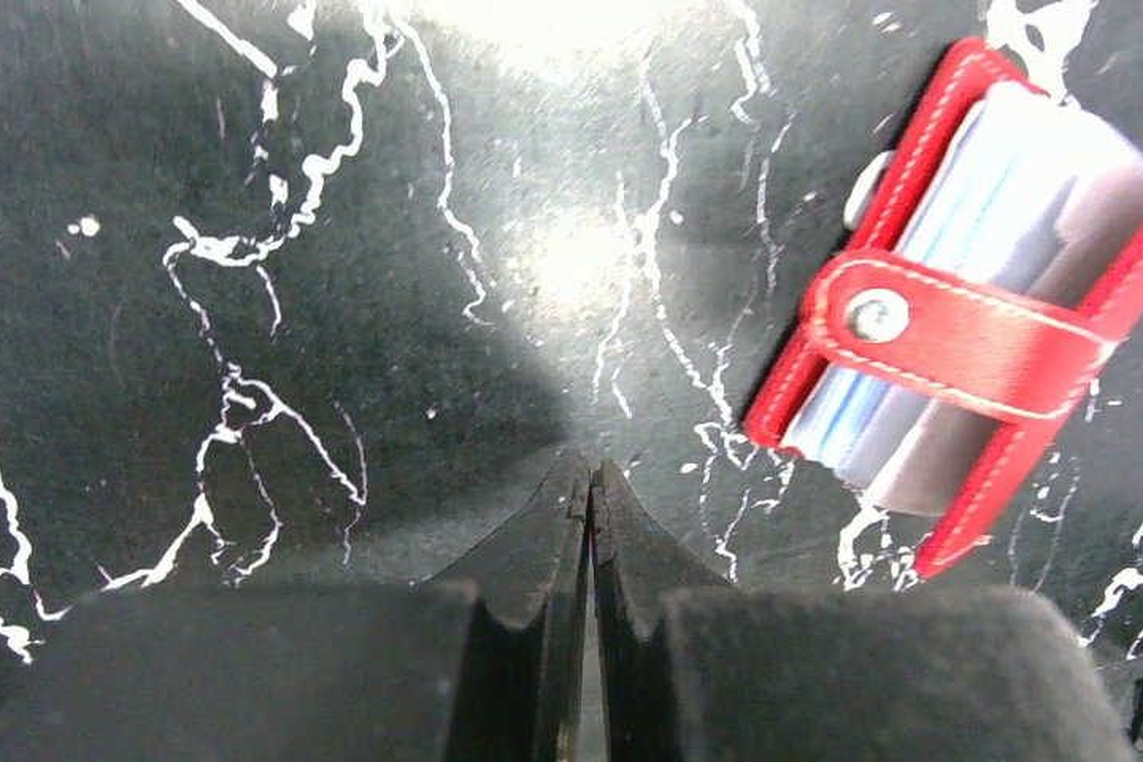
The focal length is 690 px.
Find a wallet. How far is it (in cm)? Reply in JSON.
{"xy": [954, 340], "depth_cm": 11.9}
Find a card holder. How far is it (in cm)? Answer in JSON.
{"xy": [1000, 353], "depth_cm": 11.5}
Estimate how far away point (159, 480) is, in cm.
14.0
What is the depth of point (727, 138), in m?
0.15
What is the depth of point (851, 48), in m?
0.14
